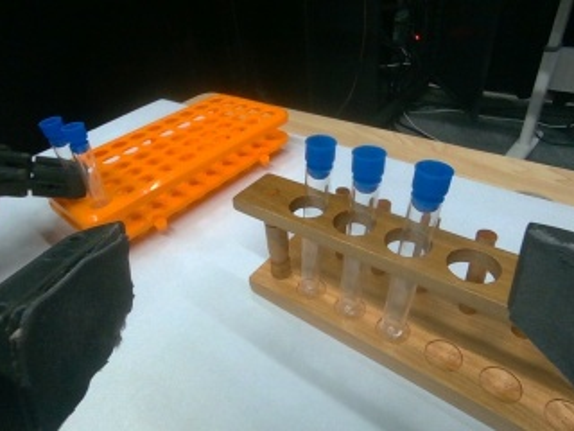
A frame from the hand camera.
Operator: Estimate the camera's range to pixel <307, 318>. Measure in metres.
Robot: ~0.26 m.
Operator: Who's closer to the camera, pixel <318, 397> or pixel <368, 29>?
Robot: Pixel <318, 397>.
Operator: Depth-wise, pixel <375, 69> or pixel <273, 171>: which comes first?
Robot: Pixel <273, 171>.
